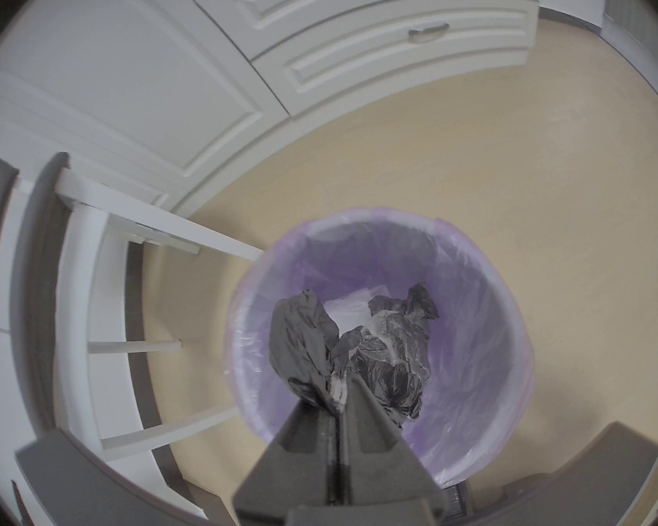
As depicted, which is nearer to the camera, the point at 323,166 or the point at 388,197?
the point at 388,197

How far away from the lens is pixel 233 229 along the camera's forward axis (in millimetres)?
561

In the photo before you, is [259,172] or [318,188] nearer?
[318,188]

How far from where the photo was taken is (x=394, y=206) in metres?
0.392

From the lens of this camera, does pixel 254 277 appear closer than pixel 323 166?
Yes

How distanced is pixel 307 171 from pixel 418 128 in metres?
0.295

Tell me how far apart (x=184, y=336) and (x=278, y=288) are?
2.070 ft

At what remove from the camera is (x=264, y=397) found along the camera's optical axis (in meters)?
0.160

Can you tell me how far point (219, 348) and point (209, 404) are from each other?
0.669 feet

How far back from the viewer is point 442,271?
0.141 meters

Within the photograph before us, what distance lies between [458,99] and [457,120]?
0.293 feet

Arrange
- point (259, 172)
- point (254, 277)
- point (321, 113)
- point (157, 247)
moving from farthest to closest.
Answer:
1. point (157, 247)
2. point (259, 172)
3. point (321, 113)
4. point (254, 277)

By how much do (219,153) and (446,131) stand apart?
0.587 metres

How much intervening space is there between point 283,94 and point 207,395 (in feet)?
2.772

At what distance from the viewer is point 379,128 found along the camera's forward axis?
0.447 m

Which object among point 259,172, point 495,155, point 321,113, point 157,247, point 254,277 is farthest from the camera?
point 157,247

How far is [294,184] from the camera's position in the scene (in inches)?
19.93

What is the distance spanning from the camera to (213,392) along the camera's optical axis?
47.7 centimetres

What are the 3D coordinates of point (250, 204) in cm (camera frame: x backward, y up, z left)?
(-55.5, 16.9, 22.7)

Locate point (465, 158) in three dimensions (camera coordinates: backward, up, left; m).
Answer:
(-0.351, 0.227, -0.290)

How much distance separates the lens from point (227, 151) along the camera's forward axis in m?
0.493

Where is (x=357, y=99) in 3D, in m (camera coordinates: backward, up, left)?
(-0.456, 0.445, -0.073)

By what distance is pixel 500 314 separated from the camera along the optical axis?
106 mm
